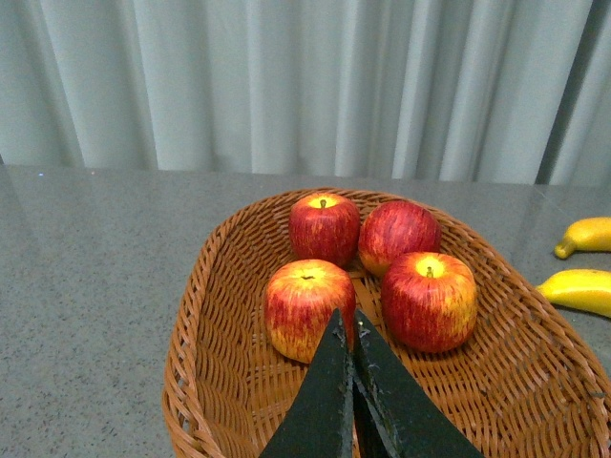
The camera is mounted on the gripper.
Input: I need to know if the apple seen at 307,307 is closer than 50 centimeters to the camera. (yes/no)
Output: Yes
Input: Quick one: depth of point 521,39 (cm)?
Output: Approximately 55.9 centimeters.
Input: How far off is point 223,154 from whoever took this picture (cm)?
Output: Estimated at 68.5 centimeters.
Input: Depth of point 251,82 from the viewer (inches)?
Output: I'd estimate 22.5 inches.
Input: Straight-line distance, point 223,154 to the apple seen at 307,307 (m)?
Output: ~0.505 meters
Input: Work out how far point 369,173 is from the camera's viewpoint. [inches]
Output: 26.5 inches or so.
